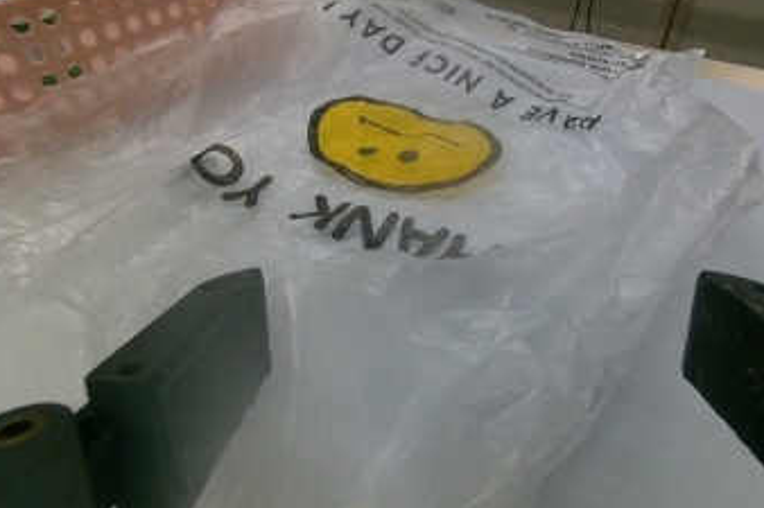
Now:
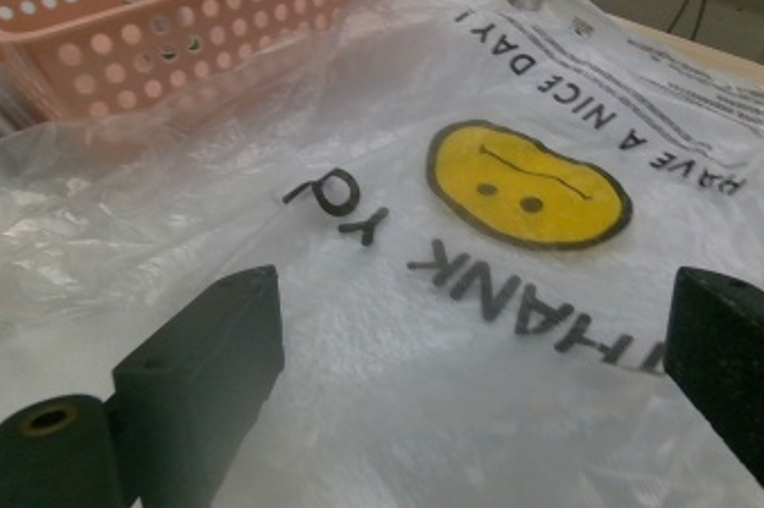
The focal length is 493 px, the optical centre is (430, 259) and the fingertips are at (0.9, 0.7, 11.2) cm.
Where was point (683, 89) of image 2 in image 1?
[542, 52]
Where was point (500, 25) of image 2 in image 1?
[367, 11]
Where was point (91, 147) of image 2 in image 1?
out of view
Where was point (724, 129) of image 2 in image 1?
[580, 80]
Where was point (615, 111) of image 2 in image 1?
[482, 75]
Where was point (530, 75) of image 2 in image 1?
[401, 53]
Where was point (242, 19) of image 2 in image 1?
[114, 22]
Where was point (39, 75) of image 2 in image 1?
out of view
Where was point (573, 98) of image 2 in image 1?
[442, 67]
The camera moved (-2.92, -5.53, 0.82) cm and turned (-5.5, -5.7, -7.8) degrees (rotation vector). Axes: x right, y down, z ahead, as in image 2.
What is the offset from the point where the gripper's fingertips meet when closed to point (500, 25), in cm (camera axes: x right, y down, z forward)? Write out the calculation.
Same point in image 1: (367, 11)
Lens distortion: small
Corrected for the turn = (367, 11) rotated by (5.5, 5.7, 7.8) degrees = (453, -53)
Disparity in y = -53 − 25 = -78 px
Pixels from centre = -53 − 259 = -312 px
Depth = (focal length × move down − pixels from centre × move ahead) ÷ disparity = (493 × (-5.53) − (-312) × 0.82) ÷ (-78) = (-2726.29 − (-255.84)) ÷ (-78) = -2470.45 ÷ (-78) = 31.7 cm
Right of the camera = (x − centre x) × depth ÷ focal length = (500 − 430) × 31.7 ÷ 493 = 4.5 cm
Down from the camera = (y − centre y) × depth ÷ focal length = (25 − 259) × 31.7 ÷ 493 = -15.0 cm
Offset = (right, down, depth) − fingertips = (4.5, -15.0, 31.7) − (0.9, 0.7, 11.2) = (3.6, -15.7, 20.5) cm
Between the fingers? no
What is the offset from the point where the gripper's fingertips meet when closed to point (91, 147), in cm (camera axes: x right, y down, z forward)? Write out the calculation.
Same point in image 1: out of view, so can't triangulate
Estimated depth ≈ 26.0 cm
Right of the camera ≈ -18.1 cm
Down from the camera ≈ -5.9 cm
Offset = (right, down, depth) − fingertips = (-18.1, -5.9, 26.0) − (0.9, 0.7, 11.2) = (-19.0, -6.6, 14.8) cm
Between the fingers? no
